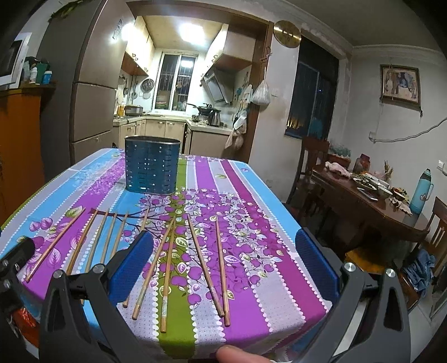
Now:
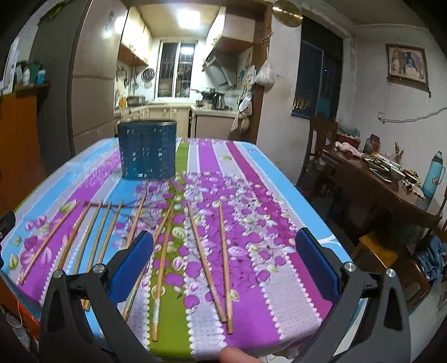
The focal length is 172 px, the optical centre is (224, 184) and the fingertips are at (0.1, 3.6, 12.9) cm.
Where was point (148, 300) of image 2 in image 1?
[156, 298]
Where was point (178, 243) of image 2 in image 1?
[181, 250]
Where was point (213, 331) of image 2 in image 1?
[213, 323]
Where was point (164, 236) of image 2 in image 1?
[169, 244]
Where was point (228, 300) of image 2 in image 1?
[225, 298]
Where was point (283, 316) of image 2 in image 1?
[271, 312]
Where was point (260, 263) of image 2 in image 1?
[251, 269]
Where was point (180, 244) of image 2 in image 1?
[183, 252]
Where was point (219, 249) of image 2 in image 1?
[217, 257]
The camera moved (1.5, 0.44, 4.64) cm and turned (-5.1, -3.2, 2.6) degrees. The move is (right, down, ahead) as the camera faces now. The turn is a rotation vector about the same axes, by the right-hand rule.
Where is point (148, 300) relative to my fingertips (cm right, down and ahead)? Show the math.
In image 1: (156, 298)
Lens distortion: too large to triangulate
Depth by eye ≈ 15.2 cm
Right of the camera ≈ -9.0 cm
Down from the camera ≈ 13.6 cm
From the fingertips = (right, down, depth) - fingertips = (-9.0, 13.6, 15.2) - (0.1, 3.6, 12.9) = (-9.1, 10.0, 2.3) cm
Between the fingers? no
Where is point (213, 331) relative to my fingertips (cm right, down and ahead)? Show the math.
In image 1: (213, 323)
Lens distortion: significant, but it mostly cancels in the depth
With the camera's turn undone = (213, 323) rotated by (5.1, 3.2, -2.6) degrees = (229, 299)
Disparity in y = 299 - 331 = -32 px
Pixels from centre = 299 - 184 = 115 px
Depth = (focal length * move down - pixels from centre * move ahead) / disparity = (172 * 0.44 - 115 * 4.64) / (-32) = (75.68 - 533.6) / (-32) = -457.92 / (-32) = 14.3 cm
Right of the camera ≈ -1.3 cm
Down from the camera ≈ 16.9 cm
From the fingertips = (right, down, depth) - fingertips = (-1.3, 16.9, 14.3) - (0.1, 3.6, 12.9) = (-1.4, 13.3, 1.4) cm
Between the fingers? no
